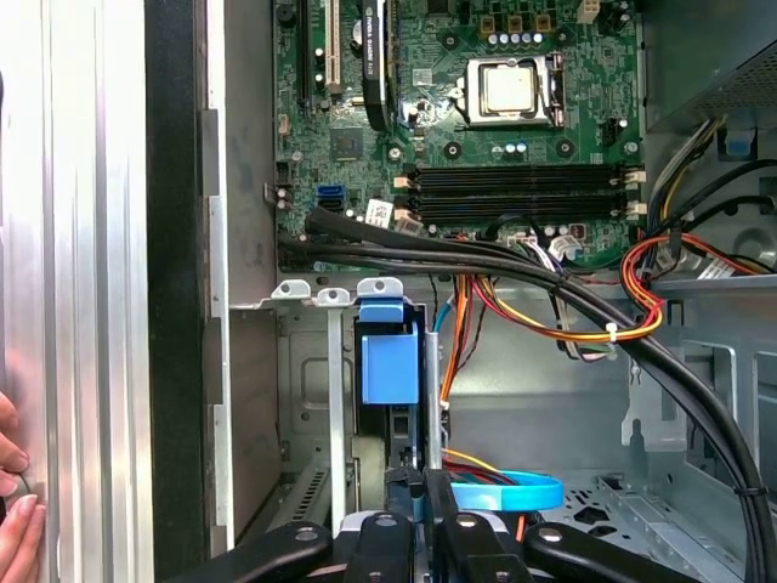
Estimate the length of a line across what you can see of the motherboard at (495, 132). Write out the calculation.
Physical size ≈ 24.4 cm
Endpoints: (276, 132), (639, 132)
Apparent size = 639 - 276 = 363 px
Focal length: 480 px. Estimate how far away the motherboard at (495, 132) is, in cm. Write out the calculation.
Distance = focal length × physical size / apparent size = 480 × 24.4 / 363 = 32.3 cm
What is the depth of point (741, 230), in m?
0.324
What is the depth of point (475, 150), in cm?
32.2
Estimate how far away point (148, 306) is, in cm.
16.9
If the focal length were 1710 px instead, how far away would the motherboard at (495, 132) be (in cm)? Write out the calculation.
Distance = focal length × physical size / apparent size = 1710 × 24.4 / 363 = 114.9 cm
